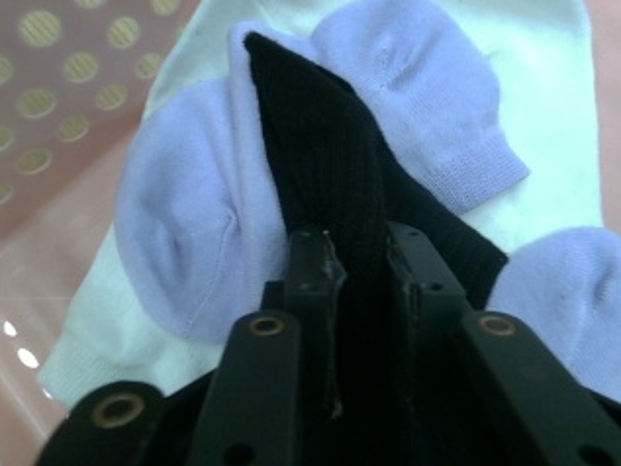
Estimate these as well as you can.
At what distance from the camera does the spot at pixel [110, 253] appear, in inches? 5.4 in
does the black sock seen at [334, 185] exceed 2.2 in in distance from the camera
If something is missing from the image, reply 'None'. yes
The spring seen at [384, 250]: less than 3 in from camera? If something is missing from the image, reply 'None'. None
